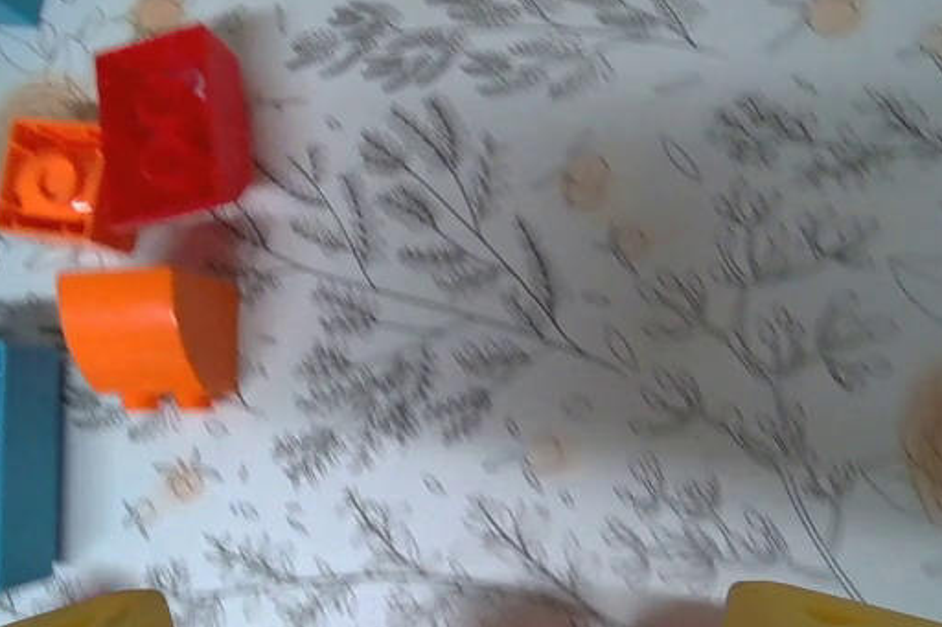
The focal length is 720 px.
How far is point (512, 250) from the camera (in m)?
0.179
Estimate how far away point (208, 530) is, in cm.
18.9
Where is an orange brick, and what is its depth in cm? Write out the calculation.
Location: (149, 335)
Opposite edges: (65, 338), (238, 338)
Size in the image = 238 - 65 = 173 px
Physical size ≈ 4.1 cm
Depth = focal length · physical size / size in the image = 720 · 4.1 / 173 = 17.1 cm
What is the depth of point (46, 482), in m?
0.192
